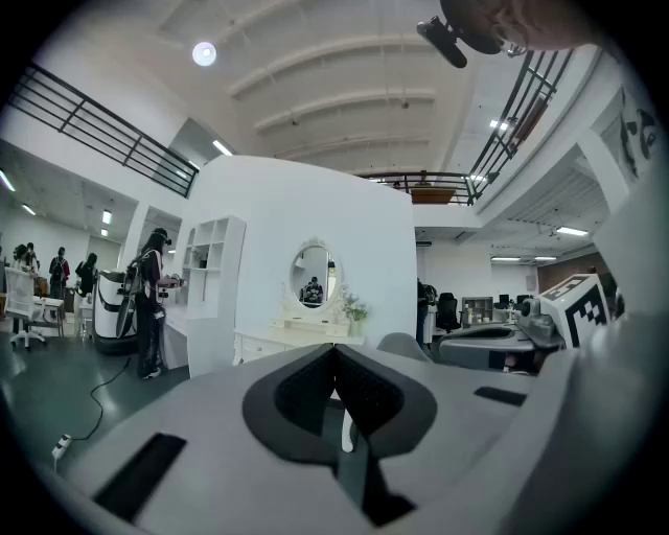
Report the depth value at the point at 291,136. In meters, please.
I'd estimate 4.092 m.
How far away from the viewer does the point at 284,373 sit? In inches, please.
Its depth is about 2.6 in.
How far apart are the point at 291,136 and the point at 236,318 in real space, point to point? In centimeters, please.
That's roughly 541.8 cm.
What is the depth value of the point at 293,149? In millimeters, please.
Around 4616 mm.
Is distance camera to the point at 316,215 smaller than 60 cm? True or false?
False.
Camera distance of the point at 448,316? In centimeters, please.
Looks like 290.6 cm.
